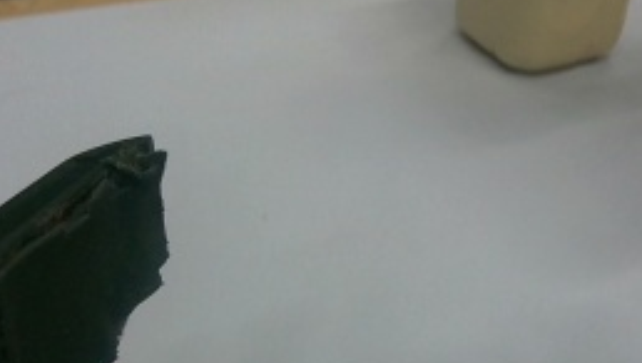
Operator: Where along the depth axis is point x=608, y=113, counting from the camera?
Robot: Around 11 inches.
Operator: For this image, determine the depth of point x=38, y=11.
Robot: Around 17 inches.
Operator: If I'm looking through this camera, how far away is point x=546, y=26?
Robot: Around 11 inches.
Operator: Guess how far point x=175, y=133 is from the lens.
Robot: Around 11 inches.
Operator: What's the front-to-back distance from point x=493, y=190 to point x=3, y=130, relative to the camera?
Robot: Around 2 inches.
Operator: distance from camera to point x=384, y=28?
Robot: Around 14 inches.
